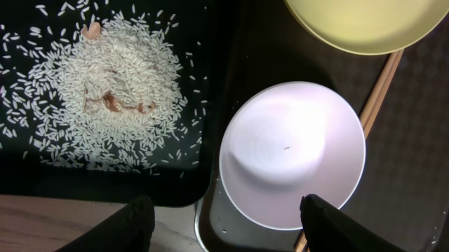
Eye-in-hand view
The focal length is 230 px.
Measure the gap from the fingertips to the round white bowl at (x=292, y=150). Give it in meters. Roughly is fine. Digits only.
0.14
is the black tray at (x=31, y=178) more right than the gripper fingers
no
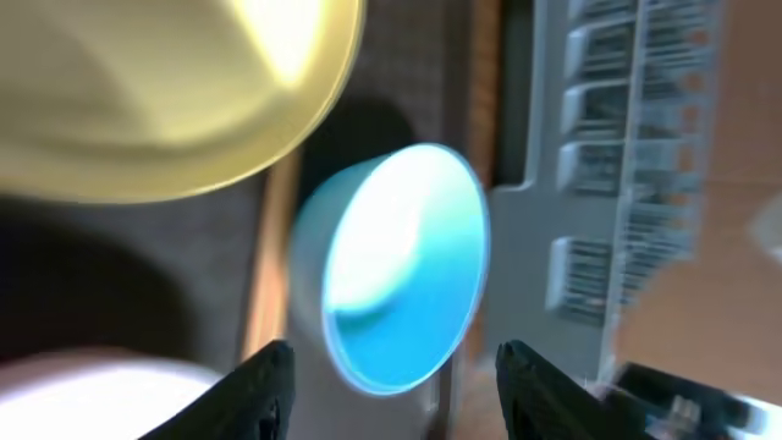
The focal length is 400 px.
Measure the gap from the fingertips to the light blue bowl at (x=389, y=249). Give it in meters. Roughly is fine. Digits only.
0.15
